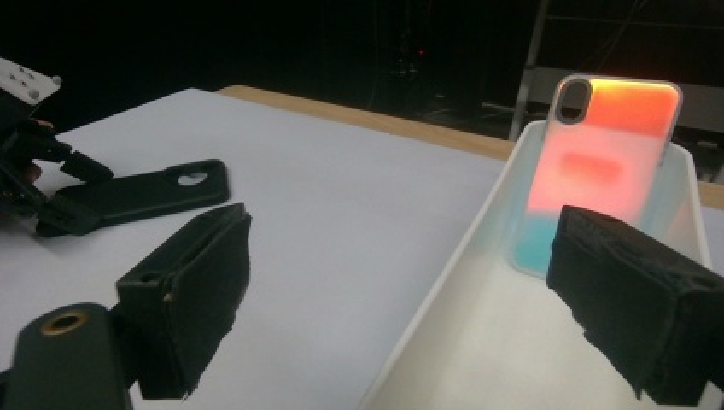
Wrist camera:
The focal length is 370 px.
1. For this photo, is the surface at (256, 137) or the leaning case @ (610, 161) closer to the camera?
the leaning case @ (610, 161)
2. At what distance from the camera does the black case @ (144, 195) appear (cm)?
35.8cm
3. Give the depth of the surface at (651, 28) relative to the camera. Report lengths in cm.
142.6cm
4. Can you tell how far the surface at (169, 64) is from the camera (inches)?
50.0in
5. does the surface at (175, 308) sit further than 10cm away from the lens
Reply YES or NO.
NO
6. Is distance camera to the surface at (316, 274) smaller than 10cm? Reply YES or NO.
NO
